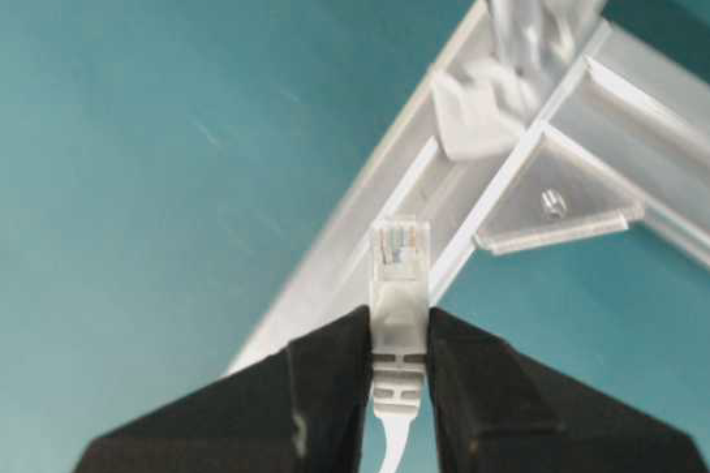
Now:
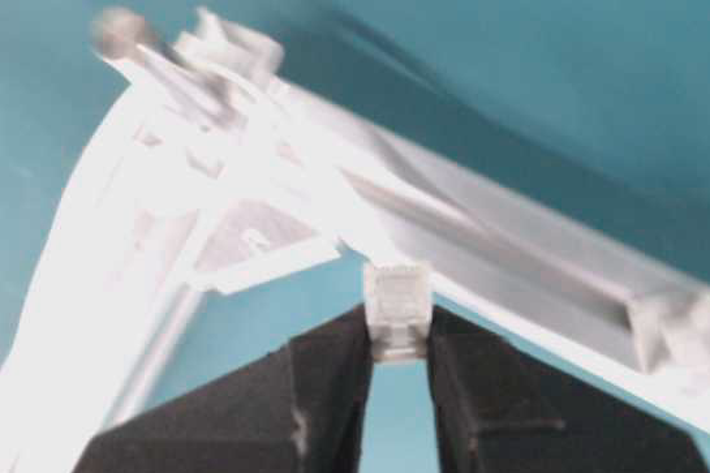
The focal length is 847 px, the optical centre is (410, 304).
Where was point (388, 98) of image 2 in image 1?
[699, 56]
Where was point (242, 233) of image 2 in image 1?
[542, 194]
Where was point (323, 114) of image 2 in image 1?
[656, 67]
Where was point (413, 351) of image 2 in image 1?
moved
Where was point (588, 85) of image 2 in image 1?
out of view
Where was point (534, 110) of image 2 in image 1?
out of view
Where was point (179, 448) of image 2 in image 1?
on the gripper
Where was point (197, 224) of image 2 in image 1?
[493, 177]
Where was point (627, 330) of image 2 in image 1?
out of view
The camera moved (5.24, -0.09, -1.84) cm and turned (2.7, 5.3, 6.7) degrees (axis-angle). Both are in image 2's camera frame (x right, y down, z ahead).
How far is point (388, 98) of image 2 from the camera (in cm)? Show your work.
In image 1: (699, 56)
Lens distortion: small
Without the rotation = (699, 56) rotated by (-2.7, -5.3, -6.7) degrees = (584, 78)
Disparity in x = 584 - 388 = 196 px
Pixels from centre = 584 - 410 = 174 px
Depth = (focal length · move right - pixels from centre · move ahead) / disparity = (847 · 5.24 - 174 · (-1.84)) / 196 = (4438.28 - (-320.16)) / 196 = 4758.44 / 196 = 24.3 cm
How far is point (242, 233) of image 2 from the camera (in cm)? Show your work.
In image 1: (542, 194)
Lens distortion: small
Without the rotation = (542, 194) rotated by (-2.7, -5.3, -6.7) degrees = (451, 225)
Disparity in x = 451 - 242 = 209 px
Pixels from centre = 451 - 410 = 41 px
Depth = (focal length · move right - pixels from centre · move ahead) / disparity = (847 · 5.24 - 41 · (-1.84)) / 209 = (4438.28 - (-75.44)) / 209 = 4513.72 / 209 = 21.6 cm
